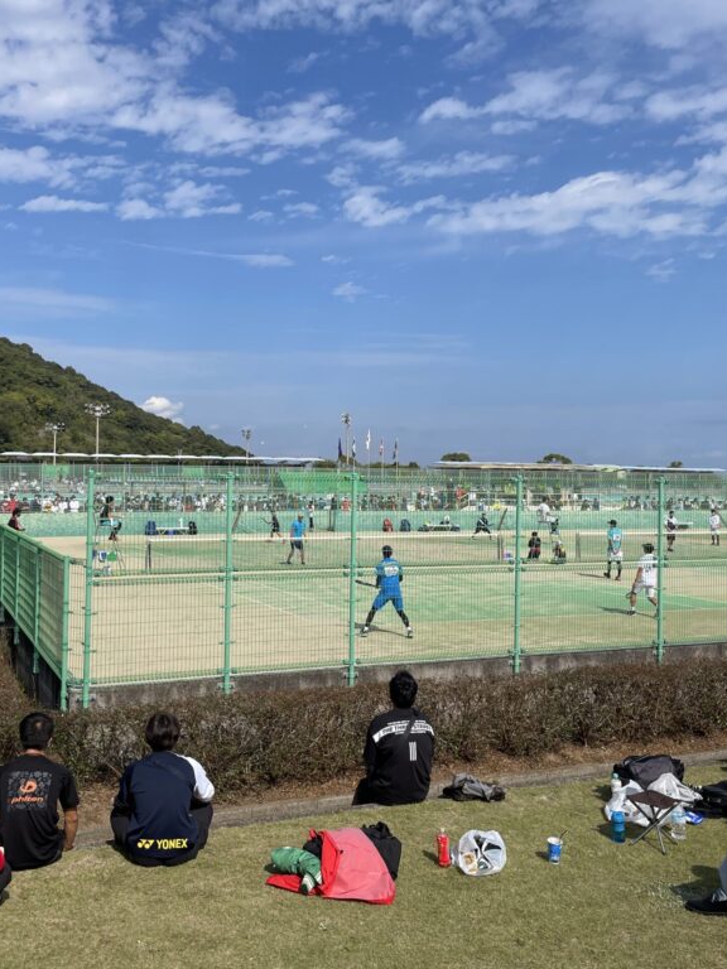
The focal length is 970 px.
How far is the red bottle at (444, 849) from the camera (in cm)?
621.9
